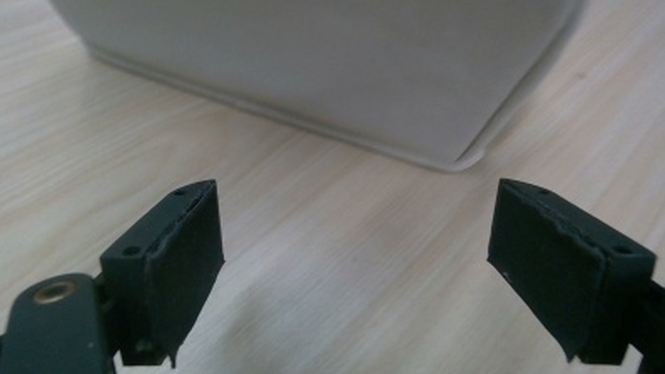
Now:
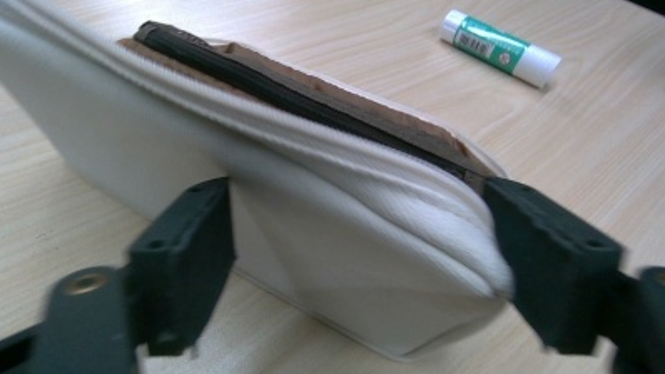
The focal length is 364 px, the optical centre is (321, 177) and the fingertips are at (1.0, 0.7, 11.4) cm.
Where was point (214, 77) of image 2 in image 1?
out of view
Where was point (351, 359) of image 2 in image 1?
[397, 176]
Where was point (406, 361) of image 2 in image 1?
[458, 170]
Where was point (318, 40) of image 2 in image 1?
out of view
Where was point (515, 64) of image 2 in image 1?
out of view
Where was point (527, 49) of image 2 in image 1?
out of view
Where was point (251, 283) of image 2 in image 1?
[290, 125]
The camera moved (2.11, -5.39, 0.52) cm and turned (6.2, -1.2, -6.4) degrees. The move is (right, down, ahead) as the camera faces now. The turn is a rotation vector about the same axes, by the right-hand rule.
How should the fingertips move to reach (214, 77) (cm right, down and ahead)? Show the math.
Match in image 1: out of view, so can't triangulate
Depth ≈ 12.7 cm
Right of the camera = (x - centre x) · depth / focal length = (214 - 321) · 12.7 / 364 = -3.7 cm
Down from the camera = (y - centre y) · depth / focal length = (77 - 177) · 12.7 / 364 = -3.5 cm
From the fingertips = (right, down, depth) - fingertips = (-3.7, -3.5, 12.7) - (1.0, 0.7, 11.4) = (-4.7, -4.2, 1.3) cm
Between the fingers? no
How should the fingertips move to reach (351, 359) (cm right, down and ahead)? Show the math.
Match in image 1: (397, 176)
Lens distortion: small
Corrected for the turn = (397, 176) rotated by (-6.2, 1.2, 6.4) degrees = (403, 225)
Parallax in y = 225 - 359 = -134 px
Pixels from centre = 225 - 177 = 48 px
Depth = (focal length · move down - pixels from centre · move ahead) / parallax = (364 · (-5.39) - 48 · 0.52) / (-134) = (-1961.96 - 24.96) / (-134) = -1986.92 / (-134) = 14.8 cm
Right of the camera = (x - centre x) · depth / focal length = (351 - 321) · 14.8 / 364 = 1.2 cm
Down from the camera = (y - centre y) · depth / focal length = (359 - 177) · 14.8 / 364 = 7.4 cm
From the fingertips = (right, down, depth) - fingertips = (1.2, 7.4, 14.8) - (1.0, 0.7, 11.4) = (0.2, 6.7, 3.4) cm
Between the fingers? no
